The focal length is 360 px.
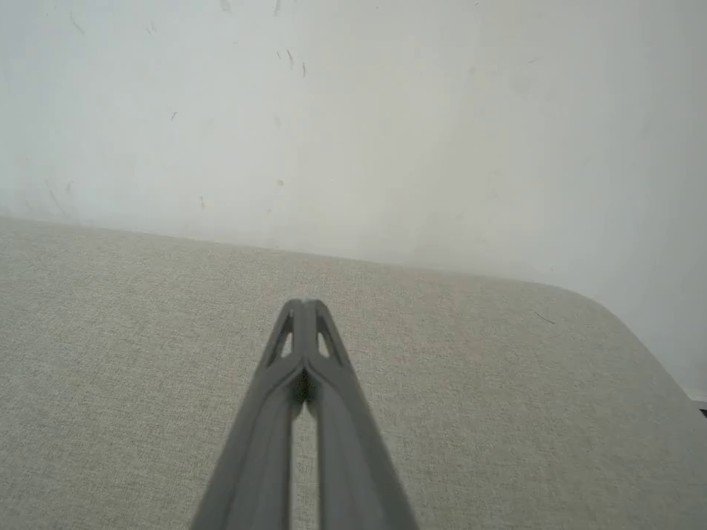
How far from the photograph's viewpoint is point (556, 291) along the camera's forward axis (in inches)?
19.01

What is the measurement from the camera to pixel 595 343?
393mm

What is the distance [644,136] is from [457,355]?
393mm

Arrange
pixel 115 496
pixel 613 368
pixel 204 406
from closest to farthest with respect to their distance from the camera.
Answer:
pixel 115 496 < pixel 204 406 < pixel 613 368

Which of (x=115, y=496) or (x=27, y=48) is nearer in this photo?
(x=115, y=496)

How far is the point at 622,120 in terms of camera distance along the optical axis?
47.4cm

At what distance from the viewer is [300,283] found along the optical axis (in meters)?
0.380

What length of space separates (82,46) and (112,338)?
0.412m

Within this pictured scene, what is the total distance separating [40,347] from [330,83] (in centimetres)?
41.5

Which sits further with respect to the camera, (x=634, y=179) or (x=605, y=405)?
(x=634, y=179)

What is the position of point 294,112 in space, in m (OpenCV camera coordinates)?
(-0.079, -0.201, 0.471)

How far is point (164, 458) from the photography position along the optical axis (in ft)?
0.664

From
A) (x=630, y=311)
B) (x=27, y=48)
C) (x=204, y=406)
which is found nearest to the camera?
(x=204, y=406)

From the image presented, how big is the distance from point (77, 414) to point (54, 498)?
5.1cm

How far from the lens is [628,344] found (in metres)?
0.409

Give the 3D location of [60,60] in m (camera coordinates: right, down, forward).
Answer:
(-0.394, -0.277, 0.429)

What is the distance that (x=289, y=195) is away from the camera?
537mm

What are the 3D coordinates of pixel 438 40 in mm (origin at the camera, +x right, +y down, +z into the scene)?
(97, -259, 427)

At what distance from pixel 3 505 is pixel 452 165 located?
0.539 metres

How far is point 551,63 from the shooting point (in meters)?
0.441

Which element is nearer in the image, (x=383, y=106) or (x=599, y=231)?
(x=383, y=106)

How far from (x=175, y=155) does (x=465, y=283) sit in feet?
1.430

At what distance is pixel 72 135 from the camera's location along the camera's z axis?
485 mm
